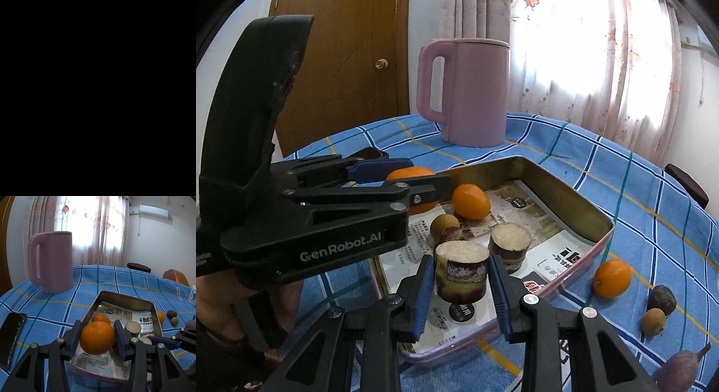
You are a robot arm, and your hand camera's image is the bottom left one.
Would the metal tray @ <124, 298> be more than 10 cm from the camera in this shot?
Yes.
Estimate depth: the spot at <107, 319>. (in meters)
0.179
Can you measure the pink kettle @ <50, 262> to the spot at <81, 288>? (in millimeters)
150
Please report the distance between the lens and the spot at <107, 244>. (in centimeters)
154.3
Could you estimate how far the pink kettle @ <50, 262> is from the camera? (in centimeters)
25.4
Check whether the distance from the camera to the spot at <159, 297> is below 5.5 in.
No.
